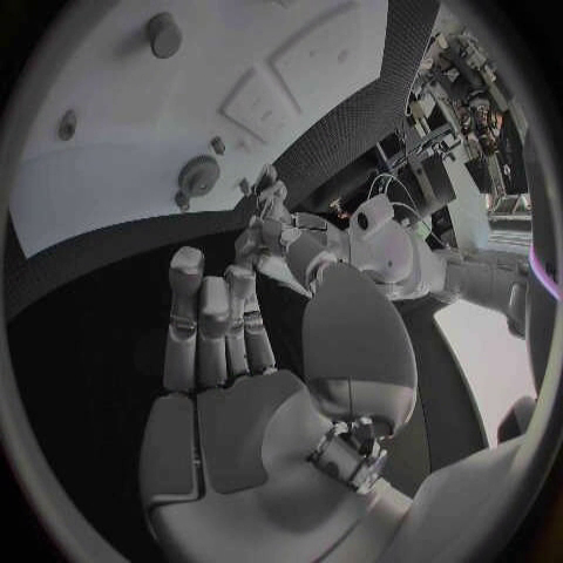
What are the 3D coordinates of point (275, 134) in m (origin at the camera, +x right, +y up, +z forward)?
(-0.002, 0.184, 0.207)

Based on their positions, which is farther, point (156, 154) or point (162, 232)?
point (162, 232)

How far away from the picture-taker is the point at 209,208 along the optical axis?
29.4 cm

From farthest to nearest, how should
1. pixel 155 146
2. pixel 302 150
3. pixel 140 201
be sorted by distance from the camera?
pixel 302 150, pixel 140 201, pixel 155 146

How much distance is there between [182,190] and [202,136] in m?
0.070

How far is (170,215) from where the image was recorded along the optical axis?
226mm

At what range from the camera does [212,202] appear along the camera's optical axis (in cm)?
28.3

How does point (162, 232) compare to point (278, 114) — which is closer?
point (278, 114)

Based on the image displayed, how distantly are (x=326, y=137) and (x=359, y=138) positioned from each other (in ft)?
0.570

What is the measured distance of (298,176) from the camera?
0.425 meters

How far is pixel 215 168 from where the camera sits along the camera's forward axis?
0.186 meters

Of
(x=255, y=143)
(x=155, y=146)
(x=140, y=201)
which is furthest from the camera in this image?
(x=255, y=143)

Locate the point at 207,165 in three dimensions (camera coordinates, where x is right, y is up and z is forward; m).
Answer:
(-0.090, 0.120, 0.173)

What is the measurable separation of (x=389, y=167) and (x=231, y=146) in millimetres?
1133

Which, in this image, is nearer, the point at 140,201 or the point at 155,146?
the point at 155,146

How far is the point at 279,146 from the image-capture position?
245 mm

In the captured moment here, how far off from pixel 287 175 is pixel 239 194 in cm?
14.3

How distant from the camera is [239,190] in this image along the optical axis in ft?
1.016

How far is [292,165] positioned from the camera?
347 millimetres

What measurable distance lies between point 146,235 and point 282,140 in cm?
27.2

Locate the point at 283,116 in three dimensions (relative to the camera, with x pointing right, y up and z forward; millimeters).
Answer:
(10, 187, 178)

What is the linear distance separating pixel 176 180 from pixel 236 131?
0.095 m

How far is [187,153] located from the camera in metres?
0.147
